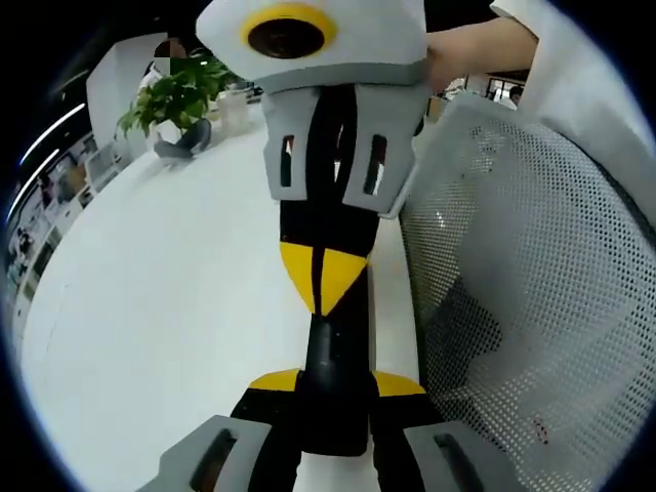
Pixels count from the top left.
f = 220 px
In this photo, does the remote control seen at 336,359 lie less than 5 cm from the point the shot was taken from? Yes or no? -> no
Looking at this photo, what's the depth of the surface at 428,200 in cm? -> approx. 20.5 cm
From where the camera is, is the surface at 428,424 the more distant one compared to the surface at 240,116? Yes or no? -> no
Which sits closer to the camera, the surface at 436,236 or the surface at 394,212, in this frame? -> the surface at 394,212
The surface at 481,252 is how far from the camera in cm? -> approx. 13.7 cm
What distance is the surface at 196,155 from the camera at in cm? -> approx. 42.9 cm
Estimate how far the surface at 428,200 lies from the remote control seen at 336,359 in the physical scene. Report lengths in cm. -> approx. 17.5 cm
